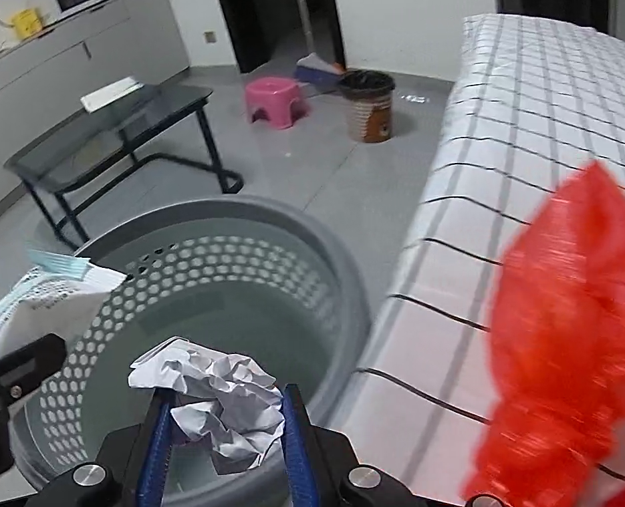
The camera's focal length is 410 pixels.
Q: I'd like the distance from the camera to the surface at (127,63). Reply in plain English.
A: Looks like 233 cm.
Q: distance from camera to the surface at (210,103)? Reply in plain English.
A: 238 cm.
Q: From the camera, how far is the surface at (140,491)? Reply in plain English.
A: The surface at (140,491) sits about 7 cm away.
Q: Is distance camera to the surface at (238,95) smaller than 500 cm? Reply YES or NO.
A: YES.
